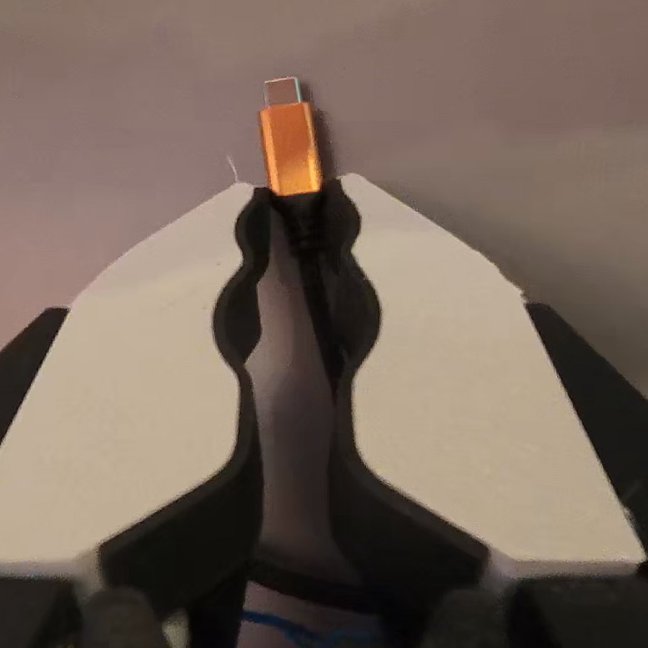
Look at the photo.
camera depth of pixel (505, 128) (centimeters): 14
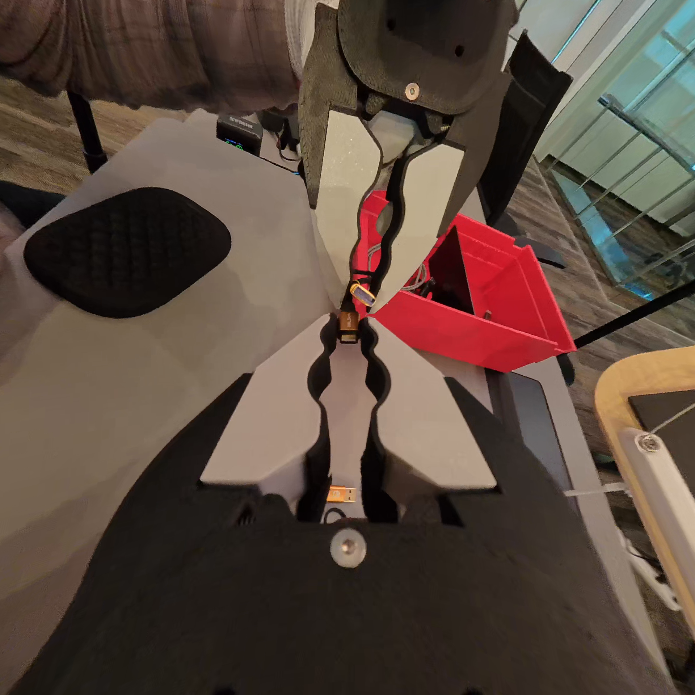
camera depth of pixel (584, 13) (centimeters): 334
